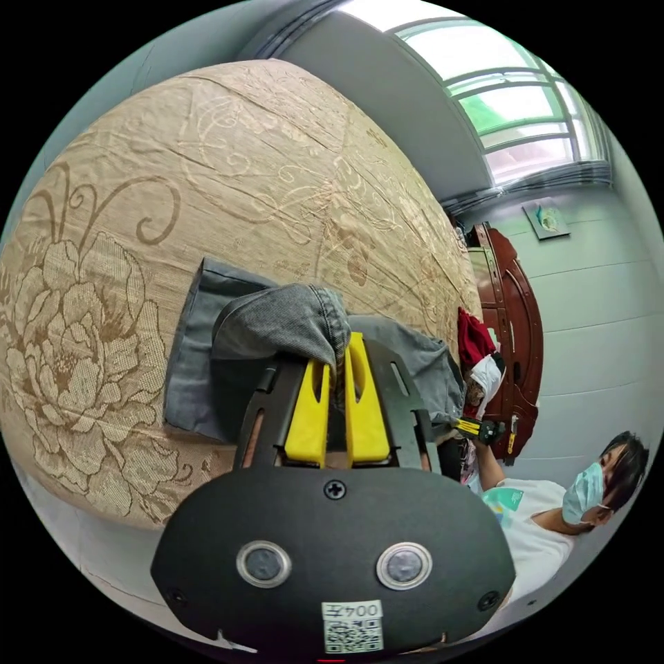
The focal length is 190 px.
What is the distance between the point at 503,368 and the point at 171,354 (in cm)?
172.9

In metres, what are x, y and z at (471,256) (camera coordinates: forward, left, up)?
(1.731, -1.521, 0.901)

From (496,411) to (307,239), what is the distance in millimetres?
1930

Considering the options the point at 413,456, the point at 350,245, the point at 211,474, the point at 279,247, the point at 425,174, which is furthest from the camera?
the point at 425,174

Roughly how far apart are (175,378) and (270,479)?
208 mm

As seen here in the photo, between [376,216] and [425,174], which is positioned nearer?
[376,216]

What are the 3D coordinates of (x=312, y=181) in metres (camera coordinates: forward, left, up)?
(0.360, 0.049, 0.358)

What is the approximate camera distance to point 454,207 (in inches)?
73.33

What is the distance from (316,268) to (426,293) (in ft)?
1.80

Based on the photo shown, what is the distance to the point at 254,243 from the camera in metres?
0.27

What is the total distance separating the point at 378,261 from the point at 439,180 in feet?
7.44

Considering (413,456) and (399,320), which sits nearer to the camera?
(413,456)

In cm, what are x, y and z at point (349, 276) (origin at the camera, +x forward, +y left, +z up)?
(40.6, -3.4, 13.3)

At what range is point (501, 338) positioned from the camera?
54.40 inches

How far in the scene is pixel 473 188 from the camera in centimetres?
158.9

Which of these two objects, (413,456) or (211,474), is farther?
(211,474)

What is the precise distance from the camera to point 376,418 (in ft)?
0.24

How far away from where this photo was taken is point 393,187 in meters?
0.67

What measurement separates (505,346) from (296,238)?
192.4 cm

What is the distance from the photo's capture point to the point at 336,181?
0.41 meters

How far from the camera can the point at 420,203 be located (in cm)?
90.1

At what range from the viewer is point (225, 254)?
0.781 feet

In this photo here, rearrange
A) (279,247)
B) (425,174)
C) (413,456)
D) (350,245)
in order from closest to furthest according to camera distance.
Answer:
(413,456), (279,247), (350,245), (425,174)
